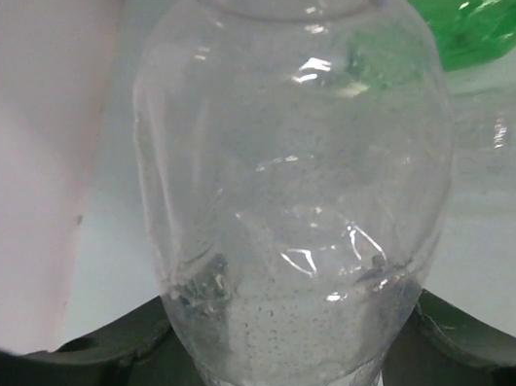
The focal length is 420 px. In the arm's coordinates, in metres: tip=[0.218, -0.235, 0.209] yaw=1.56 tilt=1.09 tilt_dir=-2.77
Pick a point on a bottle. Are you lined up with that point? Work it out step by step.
Bottle: pixel (480, 13)
Spot straight below the gripper: (458, 255)
Offset right in the image: about 0.031 m
Offset up in the image: about 0.158 m
Image right, in the arm's axes = (cos(yaw), sin(yaw)) = (cos(1.56), sin(1.56)) = (0.011, 1.000)
Image up, in the arm's axes = (-sin(yaw), cos(yaw)) = (-1.000, 0.011)
Move = offset right * image right + offset up * image up = 0.031 * (0.011, 1.000) + 0.158 * (-1.000, 0.011) = (-0.158, 0.033) m
Target = tip + move = (0.218, -0.235) + (-0.158, 0.033) = (0.060, -0.202) m
Length of the move = sqrt((-0.158)^2 + 0.033^2) = 0.161 m
Lined up (within 0.02 m)? 0.161 >= 0.02, so no
